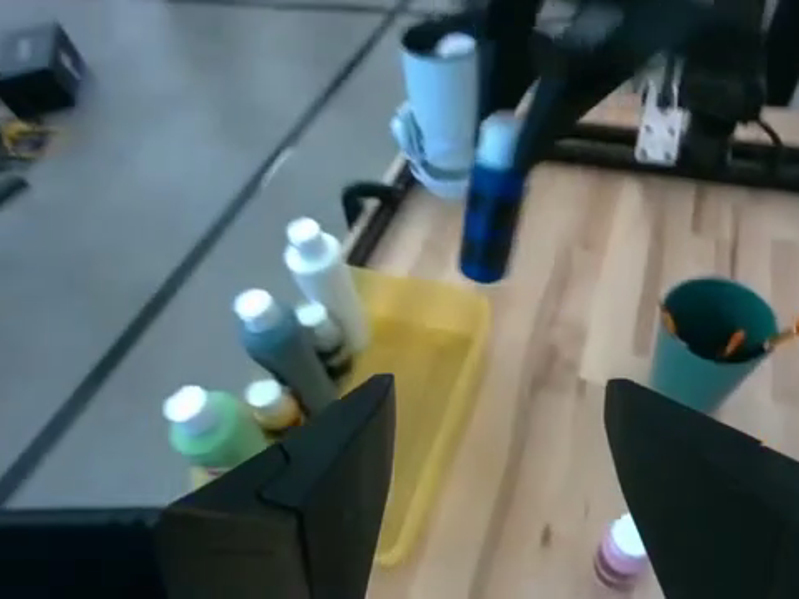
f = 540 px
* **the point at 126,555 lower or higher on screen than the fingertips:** lower
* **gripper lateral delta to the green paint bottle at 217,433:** 17.5 centimeters to the left
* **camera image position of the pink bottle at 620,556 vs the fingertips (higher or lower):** lower
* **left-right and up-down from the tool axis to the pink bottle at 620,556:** 10.0 centimeters to the right and 22.3 centimeters down
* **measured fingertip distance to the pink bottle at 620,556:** 30.5 centimeters
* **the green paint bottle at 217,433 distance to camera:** 37.4 centimeters
